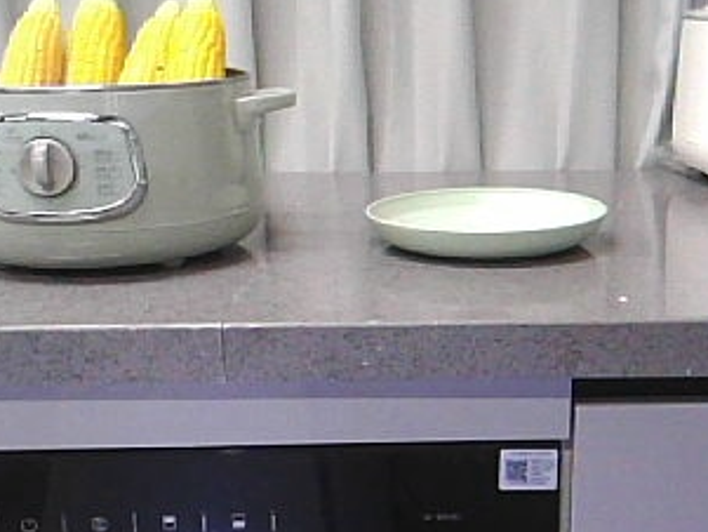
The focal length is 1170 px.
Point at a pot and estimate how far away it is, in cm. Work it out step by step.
Location: (78, 177)
Opposite edges: (95, 85), (95, 267)
Span in the image = 267 - 85 = 182 px
Actual span ≈ 13.1 cm
Depth = focal length * actual span / span in the image = 1170 * 13.1 / 182 = 84.2 cm
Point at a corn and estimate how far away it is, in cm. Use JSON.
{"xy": [38, 38], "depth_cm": 98.6}
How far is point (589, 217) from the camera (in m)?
0.926
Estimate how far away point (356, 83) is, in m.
1.325
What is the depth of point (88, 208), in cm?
85.9
